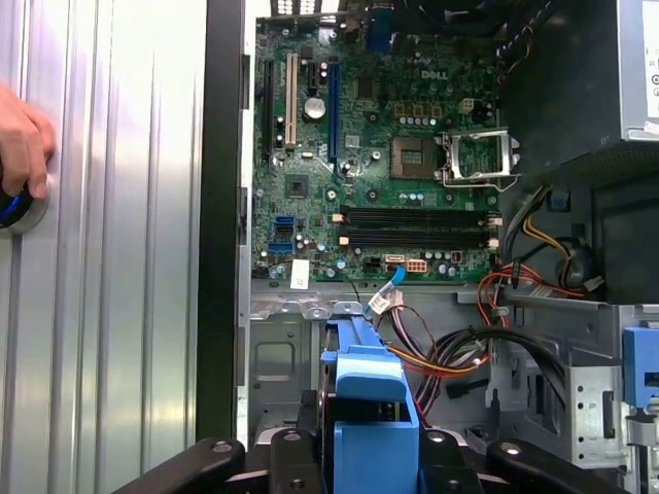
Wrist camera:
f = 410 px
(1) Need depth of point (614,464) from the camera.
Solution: 243 mm
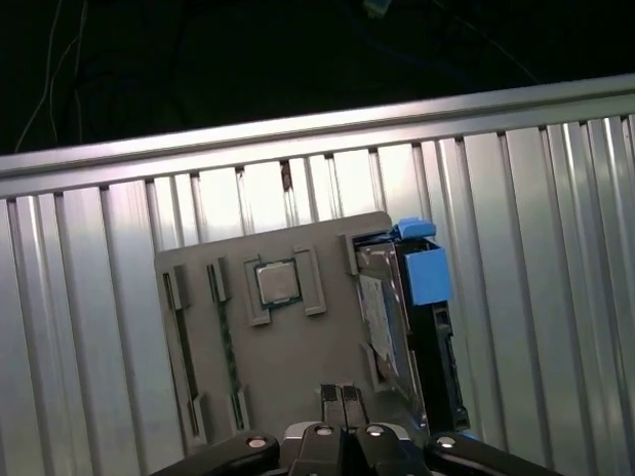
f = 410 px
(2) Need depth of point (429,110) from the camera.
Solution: 366 mm
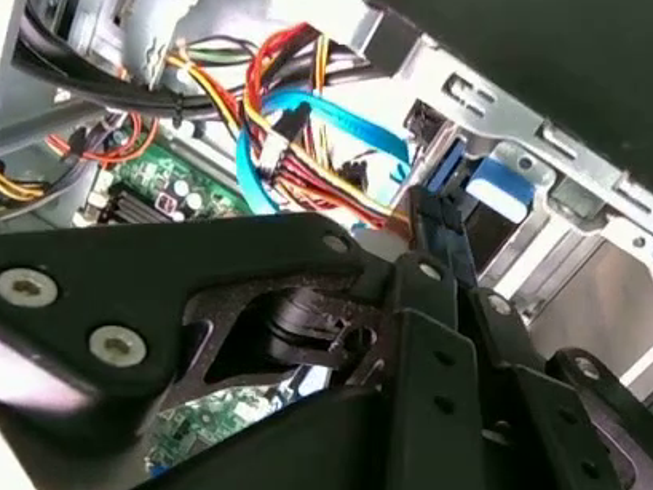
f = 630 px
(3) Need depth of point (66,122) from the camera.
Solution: 298 mm
